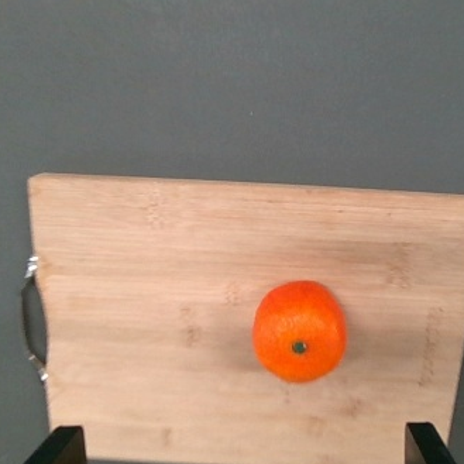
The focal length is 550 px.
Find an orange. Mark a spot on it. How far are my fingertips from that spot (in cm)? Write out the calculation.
Where the fingertips would meet: pixel (247, 459), depth ≈ 16.4 cm
Orange: pixel (298, 330), depth ≈ 36.6 cm
Ahead = object depth - fingertip depth = 36.6 - 16.4 = 20.2 cm
Right of the fingertips ≈ 2.1 cm
Down from the fingertips ≈ -1.0 cm
Total distance = √(ahead² + right² + down²) = √(20.2² + 2.1² + (-1.0)²) = 20.3 cm
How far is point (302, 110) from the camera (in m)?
0.390
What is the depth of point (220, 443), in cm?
46.0
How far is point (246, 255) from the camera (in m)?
0.411
